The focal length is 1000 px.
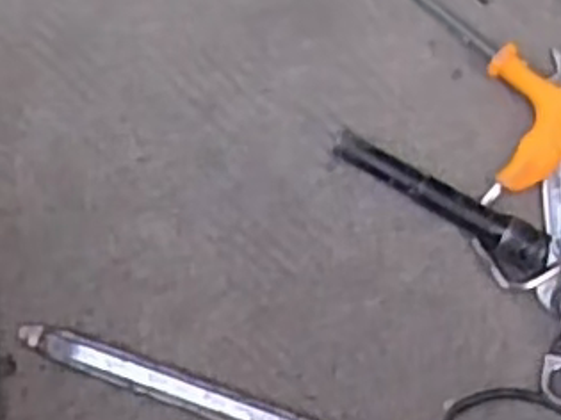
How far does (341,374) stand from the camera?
1.715 feet

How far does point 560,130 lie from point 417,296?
11.3 centimetres

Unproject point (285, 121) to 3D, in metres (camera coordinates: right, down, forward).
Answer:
(0.003, -0.047, 0.539)

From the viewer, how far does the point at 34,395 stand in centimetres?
52.6

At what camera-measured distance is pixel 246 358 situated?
0.523 meters

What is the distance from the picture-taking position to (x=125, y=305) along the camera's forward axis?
52.9 centimetres

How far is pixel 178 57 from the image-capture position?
54.4cm

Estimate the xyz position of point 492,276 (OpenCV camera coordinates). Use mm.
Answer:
(112, 35, 522)

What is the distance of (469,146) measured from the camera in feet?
1.744

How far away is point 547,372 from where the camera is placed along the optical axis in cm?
51.3

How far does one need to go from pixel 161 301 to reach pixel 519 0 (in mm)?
249

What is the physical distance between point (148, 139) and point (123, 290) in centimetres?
8.2

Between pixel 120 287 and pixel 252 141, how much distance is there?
0.105 metres

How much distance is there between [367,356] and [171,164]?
0.146 metres

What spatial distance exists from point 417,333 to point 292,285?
71 millimetres

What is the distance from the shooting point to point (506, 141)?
0.527 meters

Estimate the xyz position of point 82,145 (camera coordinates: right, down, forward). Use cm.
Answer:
(-10.6, -3.5, 53.9)

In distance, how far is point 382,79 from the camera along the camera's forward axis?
1.766 feet
